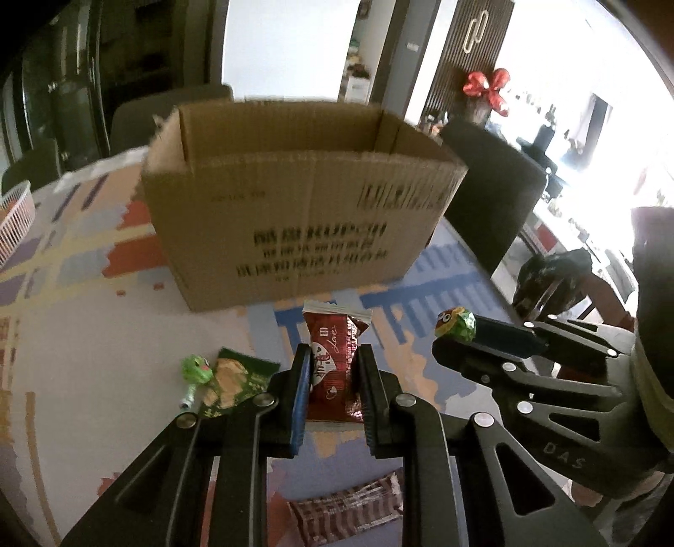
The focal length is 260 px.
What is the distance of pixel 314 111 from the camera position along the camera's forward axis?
22.6 centimetres

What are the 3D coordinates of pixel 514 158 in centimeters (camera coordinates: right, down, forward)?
(48.0, -33.9, 50.2)

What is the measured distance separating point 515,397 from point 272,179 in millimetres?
163

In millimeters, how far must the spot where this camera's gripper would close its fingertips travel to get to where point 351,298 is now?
133

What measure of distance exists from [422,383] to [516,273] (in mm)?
1808

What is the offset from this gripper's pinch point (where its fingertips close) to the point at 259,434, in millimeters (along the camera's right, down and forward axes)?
(-22, 10, -64)

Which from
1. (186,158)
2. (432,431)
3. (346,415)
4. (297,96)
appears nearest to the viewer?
(432,431)

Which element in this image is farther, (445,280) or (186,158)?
(445,280)

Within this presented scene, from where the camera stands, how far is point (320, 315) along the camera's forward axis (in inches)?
4.82

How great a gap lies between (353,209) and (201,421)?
0.504 ft

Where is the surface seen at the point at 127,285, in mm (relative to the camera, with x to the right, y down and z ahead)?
(-226, -1, 218)

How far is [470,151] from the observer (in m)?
0.59

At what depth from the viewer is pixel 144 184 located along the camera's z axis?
105mm

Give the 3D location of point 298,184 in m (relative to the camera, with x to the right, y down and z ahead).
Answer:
(-0.021, -0.059, 0.142)

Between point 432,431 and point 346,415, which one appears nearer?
point 432,431

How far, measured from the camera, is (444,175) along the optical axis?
0.17m

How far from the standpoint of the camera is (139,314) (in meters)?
0.20

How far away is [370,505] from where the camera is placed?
0.457 ft

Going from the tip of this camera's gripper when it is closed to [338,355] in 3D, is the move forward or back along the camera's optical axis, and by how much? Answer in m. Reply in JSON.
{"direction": "back", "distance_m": 0.018}

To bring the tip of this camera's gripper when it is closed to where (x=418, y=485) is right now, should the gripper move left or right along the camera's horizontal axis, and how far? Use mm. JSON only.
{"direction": "right", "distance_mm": 20}

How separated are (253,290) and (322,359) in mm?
126

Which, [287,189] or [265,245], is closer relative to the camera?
[287,189]

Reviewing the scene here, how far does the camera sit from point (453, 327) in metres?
0.14

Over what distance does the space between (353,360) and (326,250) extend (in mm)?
109

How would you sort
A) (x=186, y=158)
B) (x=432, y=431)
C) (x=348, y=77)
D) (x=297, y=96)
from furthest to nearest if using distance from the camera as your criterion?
(x=348, y=77), (x=297, y=96), (x=186, y=158), (x=432, y=431)

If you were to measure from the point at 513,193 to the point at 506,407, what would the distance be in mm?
656

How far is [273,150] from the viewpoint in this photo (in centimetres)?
25.0
